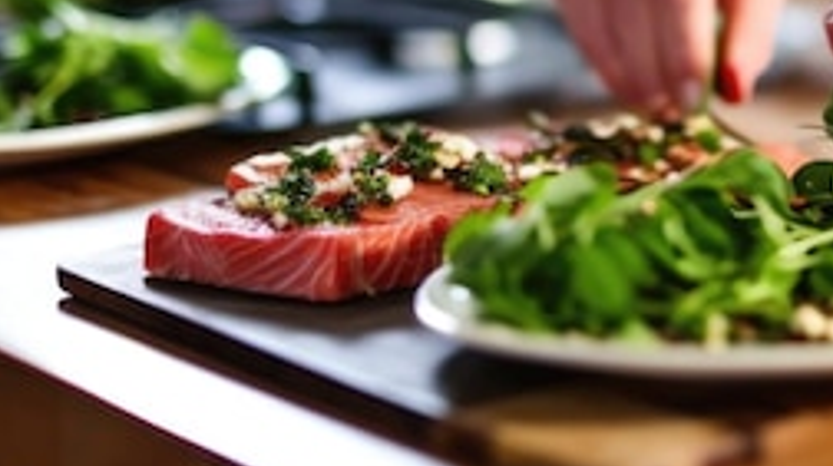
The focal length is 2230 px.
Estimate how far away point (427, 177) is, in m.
0.91
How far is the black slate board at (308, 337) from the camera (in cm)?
82.2
